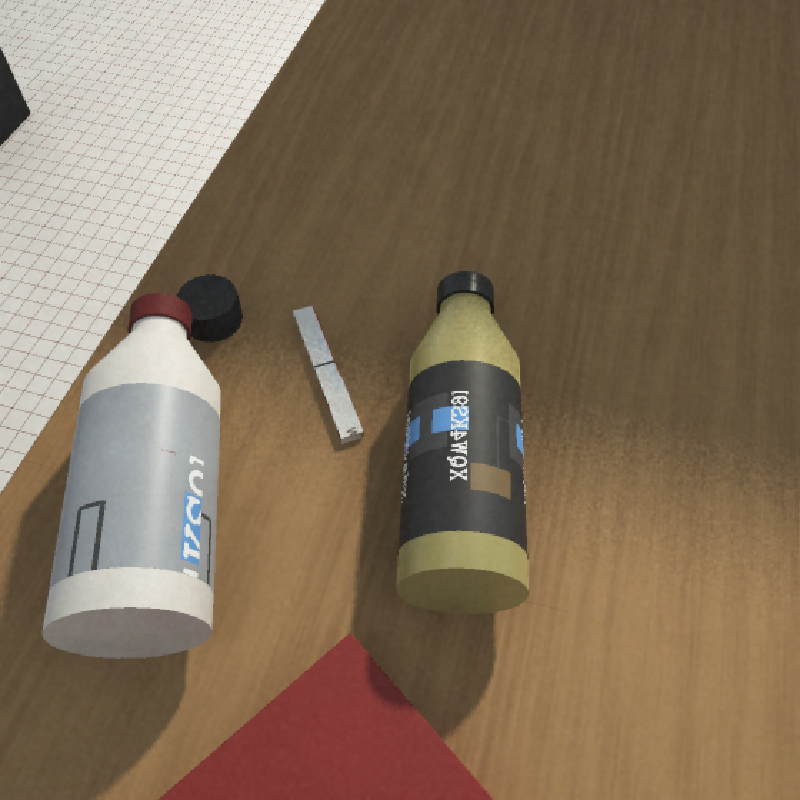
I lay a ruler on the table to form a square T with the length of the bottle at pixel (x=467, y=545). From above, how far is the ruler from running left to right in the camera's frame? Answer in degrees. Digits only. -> 3
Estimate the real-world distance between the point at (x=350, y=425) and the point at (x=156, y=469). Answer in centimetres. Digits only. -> 11
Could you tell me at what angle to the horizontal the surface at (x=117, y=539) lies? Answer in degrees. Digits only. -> 3
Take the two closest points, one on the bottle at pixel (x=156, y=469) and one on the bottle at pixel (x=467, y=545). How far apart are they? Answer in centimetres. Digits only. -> 7
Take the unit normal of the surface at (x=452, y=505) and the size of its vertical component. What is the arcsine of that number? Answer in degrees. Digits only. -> 77
